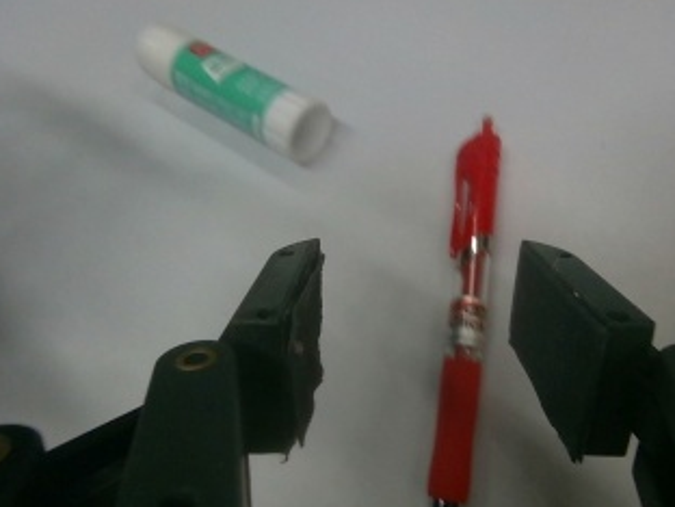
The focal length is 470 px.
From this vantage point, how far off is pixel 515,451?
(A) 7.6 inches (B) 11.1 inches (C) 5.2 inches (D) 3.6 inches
C
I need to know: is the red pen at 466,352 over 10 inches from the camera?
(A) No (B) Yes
A
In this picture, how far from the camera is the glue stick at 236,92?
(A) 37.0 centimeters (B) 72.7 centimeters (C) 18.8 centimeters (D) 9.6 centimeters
C
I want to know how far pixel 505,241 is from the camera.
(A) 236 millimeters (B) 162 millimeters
B
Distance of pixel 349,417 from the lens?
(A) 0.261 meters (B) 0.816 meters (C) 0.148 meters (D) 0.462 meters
C
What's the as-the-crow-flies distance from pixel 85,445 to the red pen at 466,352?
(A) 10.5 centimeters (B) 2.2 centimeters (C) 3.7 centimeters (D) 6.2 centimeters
A
